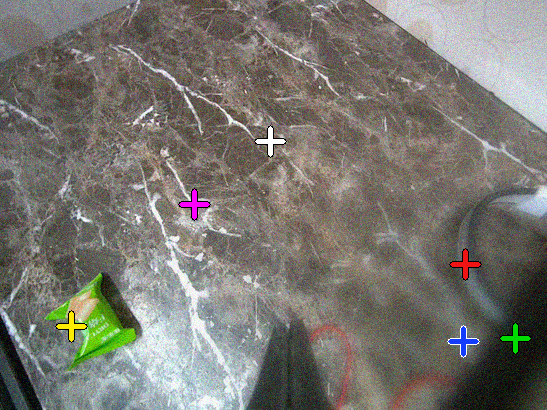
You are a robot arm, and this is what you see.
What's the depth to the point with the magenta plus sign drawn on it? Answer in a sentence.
The point with the magenta plus sign drawn on it sits 31 centimeters from the camera.
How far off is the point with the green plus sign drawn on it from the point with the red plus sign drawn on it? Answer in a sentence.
As the crow flies, the point with the red plus sign drawn on it to the point with the green plus sign drawn on it is 9 centimeters.
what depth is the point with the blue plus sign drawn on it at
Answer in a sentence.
From where the picture was taken, the point with the blue plus sign drawn on it is about 25 centimeters away.
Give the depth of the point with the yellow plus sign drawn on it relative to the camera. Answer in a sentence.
Seen from the camera, the point with the yellow plus sign drawn on it lies at a depth of 26 centimeters.
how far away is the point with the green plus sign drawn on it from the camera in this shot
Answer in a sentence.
In this image, the depth of the point with the green plus sign drawn on it is roughly 25 centimeters.
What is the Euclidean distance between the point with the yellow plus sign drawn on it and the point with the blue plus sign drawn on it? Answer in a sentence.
The distance from the point with the yellow plus sign drawn on it to the point with the blue plus sign drawn on it is 43 centimeters.
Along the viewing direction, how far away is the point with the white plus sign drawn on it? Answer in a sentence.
From the lens, the point with the white plus sign drawn on it is about 34 centimeters away.
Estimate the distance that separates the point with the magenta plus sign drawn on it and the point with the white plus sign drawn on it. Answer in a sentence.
The point with the white plus sign drawn on it lies at a distance from the point with the magenta plus sign drawn on it of about 13 centimeters.
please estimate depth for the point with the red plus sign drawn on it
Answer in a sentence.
Relative to the camera, the point with the red plus sign drawn on it sits at a depth of 26 centimeters.
